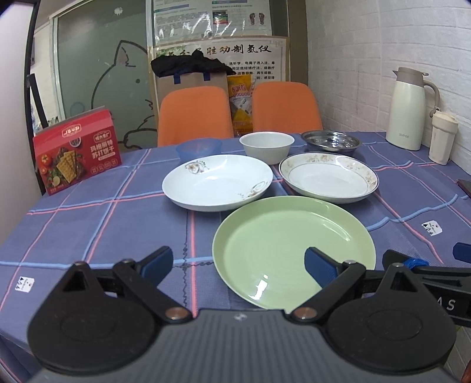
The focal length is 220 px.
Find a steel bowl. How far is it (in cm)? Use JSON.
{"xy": [318, 137], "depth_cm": 49.8}
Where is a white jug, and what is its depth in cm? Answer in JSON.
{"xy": [404, 132], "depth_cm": 50.9}
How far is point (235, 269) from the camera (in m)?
0.222
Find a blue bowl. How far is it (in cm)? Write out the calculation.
Position in the image: (210, 145)
Endpoints: (178, 154), (222, 143)
Size in pixels = sqrt((222 - 178)**2 + (154 - 143)**2) = 45 px
True size ~ 9.4 cm
Distance from the camera = focal length * true size / size in pixels = 220 * 9.4 / 45 = 46.0 cm
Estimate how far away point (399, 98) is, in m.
0.486
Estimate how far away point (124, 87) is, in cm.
124.7
